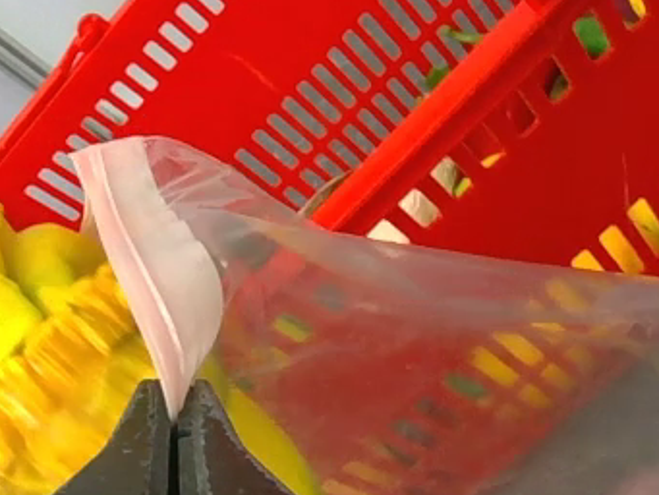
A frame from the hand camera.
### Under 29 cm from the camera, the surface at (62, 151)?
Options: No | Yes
No

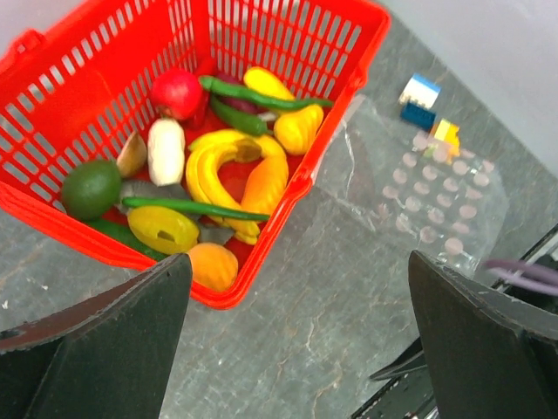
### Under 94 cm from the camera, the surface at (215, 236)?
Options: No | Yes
Yes

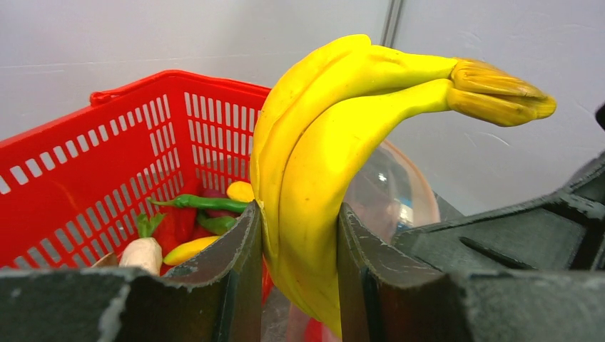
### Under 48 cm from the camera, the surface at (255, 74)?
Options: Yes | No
No

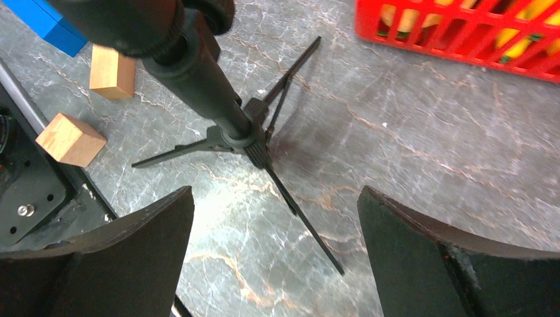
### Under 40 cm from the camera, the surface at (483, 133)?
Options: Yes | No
Yes

